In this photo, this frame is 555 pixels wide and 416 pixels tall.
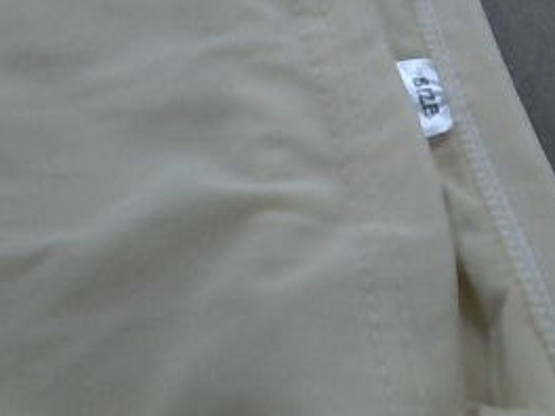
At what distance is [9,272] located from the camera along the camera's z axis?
0.673 ft

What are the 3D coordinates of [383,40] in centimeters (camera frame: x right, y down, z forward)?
(2.4, -3.8, 21.7)

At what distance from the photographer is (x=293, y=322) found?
0.618 ft

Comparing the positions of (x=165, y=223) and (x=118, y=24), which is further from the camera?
(x=118, y=24)

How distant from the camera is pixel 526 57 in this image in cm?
21.7

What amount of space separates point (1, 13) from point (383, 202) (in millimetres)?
102

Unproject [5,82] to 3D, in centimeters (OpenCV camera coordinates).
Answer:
(-6.0, -2.8, 22.5)

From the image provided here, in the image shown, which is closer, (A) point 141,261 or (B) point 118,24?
(A) point 141,261

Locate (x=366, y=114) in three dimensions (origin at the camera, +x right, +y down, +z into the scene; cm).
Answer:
(1.9, -2.0, 20.7)

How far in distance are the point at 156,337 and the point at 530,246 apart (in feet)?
0.250

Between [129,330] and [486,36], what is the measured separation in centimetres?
10.1

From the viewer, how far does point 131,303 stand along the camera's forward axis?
7.76 inches

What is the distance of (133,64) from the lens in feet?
0.723

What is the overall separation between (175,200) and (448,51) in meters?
0.070

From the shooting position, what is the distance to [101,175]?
0.691 ft

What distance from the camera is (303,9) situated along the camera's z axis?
22.0 cm

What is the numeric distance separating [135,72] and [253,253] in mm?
53

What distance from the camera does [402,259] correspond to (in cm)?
18.9

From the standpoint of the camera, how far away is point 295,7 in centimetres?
22.0

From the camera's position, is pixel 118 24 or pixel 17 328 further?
pixel 118 24
